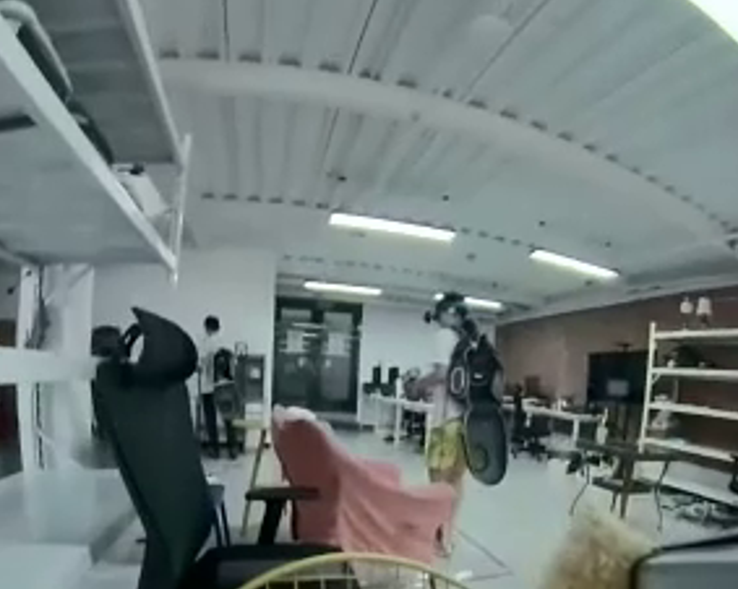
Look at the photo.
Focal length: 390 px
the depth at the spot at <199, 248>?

Close to 496.4 centimetres.

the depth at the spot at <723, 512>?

Close to 274.0 centimetres.

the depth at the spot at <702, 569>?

Close to 8.3 centimetres.

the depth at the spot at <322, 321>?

Close to 542.0 centimetres.

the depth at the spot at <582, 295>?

Close to 562.0 centimetres.

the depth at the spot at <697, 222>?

Close to 340.8 centimetres.

